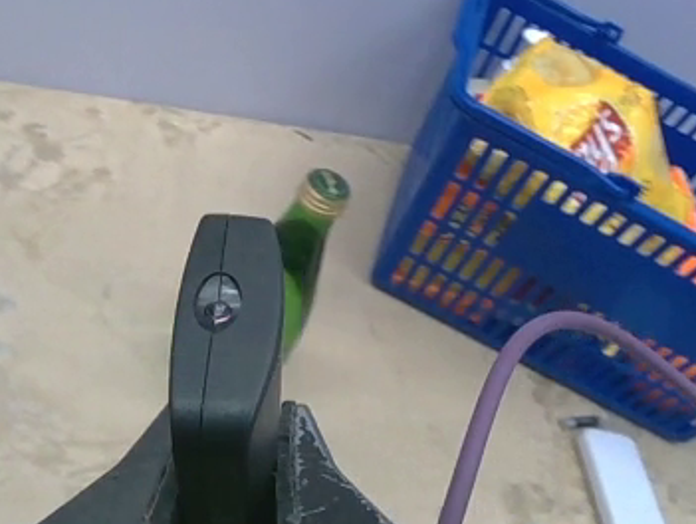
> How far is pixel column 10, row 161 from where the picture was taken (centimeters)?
59.5
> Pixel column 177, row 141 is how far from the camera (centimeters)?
70.1
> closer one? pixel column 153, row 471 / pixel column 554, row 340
pixel column 153, row 471
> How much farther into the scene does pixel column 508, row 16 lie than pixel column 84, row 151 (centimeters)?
11.3
